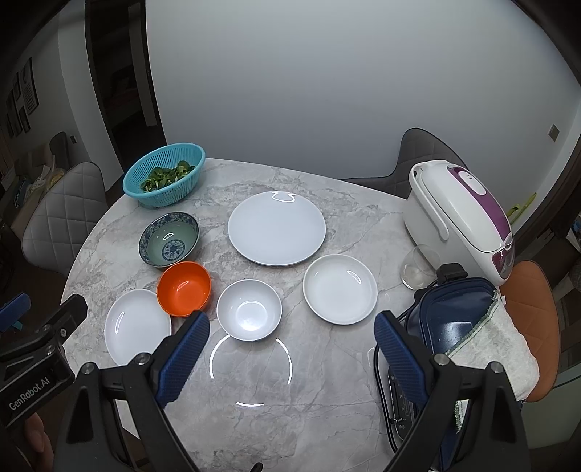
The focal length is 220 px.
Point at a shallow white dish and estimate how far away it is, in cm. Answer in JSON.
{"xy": [340, 288], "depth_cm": 44.4}
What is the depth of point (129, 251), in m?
0.455
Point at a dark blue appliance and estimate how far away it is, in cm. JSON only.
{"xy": [450, 312], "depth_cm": 24.8}
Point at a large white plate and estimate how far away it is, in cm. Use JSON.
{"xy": [277, 228], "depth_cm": 51.3}
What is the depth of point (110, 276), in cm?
41.1
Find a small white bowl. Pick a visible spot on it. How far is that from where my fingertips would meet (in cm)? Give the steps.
Where the fingertips would meet: pixel (293, 312), depth ≈ 12.9 cm
Small white bowl: pixel (249, 309), depth ≈ 40.4 cm
Forward = object depth − fingertip depth = 40.4 − 12.9 = 27.5 cm
Right of the fingertips ≈ -8.1 cm
Down from the fingertips ≈ 7.4 cm
Straight-line distance = √(forward² + right² + down²) = √(27.5² + (-8.1)² + 7.4²) = 29.6 cm
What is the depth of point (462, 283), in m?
0.283
